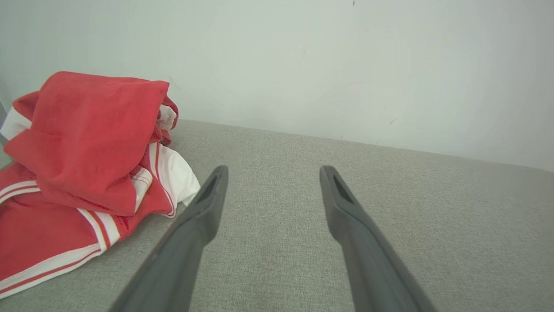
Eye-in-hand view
Prompt: depth of the surface at (101, 144)
Response: The camera is 185 millimetres from the surface at (101, 144).

Prompt: depth of the surface at (375, 251)
Response: The camera is 68 millimetres from the surface at (375, 251).

Prompt: depth of the surface at (284, 78)
Response: The camera is 539 millimetres from the surface at (284, 78).

